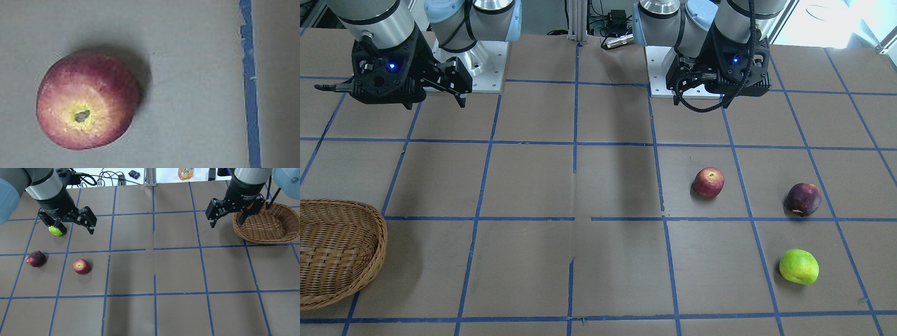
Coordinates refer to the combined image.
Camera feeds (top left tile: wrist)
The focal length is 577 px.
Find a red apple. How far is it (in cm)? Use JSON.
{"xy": [87, 101], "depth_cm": 42.2}
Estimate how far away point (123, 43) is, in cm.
47.8
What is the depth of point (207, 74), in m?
0.482
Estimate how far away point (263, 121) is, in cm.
49.0
